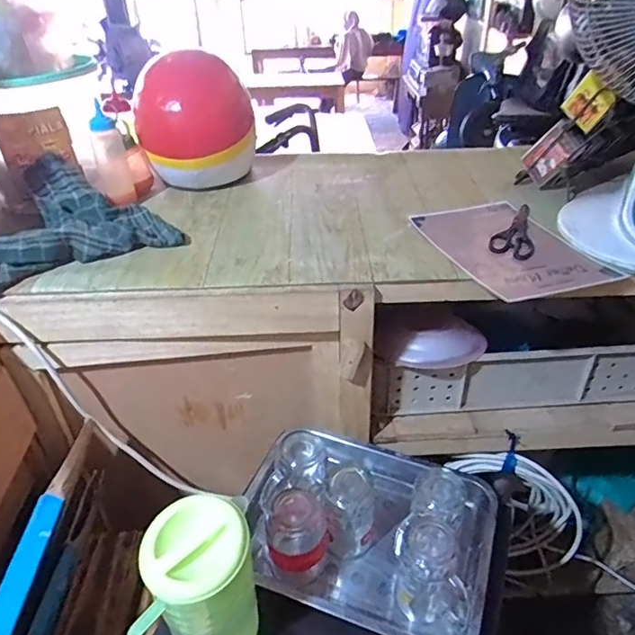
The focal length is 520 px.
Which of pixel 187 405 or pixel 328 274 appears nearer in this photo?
pixel 328 274

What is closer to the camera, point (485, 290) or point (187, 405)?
point (485, 290)

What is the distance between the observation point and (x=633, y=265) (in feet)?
2.55

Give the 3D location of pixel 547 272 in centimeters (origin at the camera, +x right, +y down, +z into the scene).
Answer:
(35.0, -6.9, 77.5)

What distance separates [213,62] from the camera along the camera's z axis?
99.8 centimetres

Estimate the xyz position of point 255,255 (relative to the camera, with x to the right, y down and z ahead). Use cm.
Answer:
(-9.9, -9.9, 82.6)

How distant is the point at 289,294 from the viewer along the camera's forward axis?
0.76 metres

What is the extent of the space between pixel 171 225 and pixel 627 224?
755 mm

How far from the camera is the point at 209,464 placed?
3.317 ft

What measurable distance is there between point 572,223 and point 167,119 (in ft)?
2.53

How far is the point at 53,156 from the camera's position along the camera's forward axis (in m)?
0.89

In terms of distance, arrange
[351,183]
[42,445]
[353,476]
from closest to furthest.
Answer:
[353,476] < [42,445] < [351,183]

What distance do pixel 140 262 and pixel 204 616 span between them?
51.5 centimetres

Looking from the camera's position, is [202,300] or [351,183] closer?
[202,300]

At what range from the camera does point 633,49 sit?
77.1cm

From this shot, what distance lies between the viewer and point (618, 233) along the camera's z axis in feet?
2.66

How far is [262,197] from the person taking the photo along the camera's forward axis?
1000 millimetres

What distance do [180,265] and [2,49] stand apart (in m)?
0.44

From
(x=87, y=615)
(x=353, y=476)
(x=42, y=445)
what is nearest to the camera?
(x=353, y=476)

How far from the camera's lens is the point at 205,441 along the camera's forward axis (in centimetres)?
97.3

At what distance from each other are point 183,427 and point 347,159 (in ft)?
2.29

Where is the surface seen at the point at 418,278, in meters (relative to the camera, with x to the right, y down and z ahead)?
(0.152, -0.059, 0.769)

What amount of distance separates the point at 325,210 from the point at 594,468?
3.467ft
